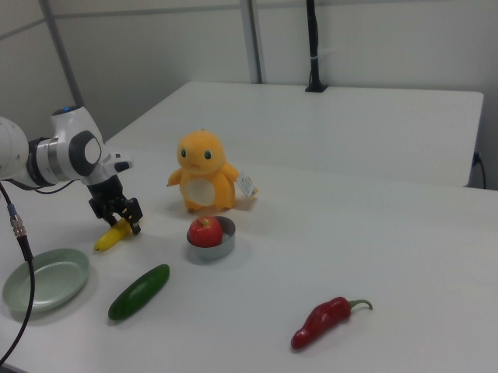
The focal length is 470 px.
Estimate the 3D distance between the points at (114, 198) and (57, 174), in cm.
19.3
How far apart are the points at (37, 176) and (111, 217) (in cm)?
28.1
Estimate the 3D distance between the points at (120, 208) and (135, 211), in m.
0.038
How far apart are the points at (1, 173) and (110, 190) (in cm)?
38.5
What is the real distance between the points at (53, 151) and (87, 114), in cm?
13.2
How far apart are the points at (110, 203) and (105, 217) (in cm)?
6.7
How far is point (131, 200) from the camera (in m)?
1.150
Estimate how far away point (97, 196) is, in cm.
113.1
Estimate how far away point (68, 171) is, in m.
0.977
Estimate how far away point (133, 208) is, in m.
1.153
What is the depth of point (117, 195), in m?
1.148
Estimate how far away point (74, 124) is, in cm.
101.4
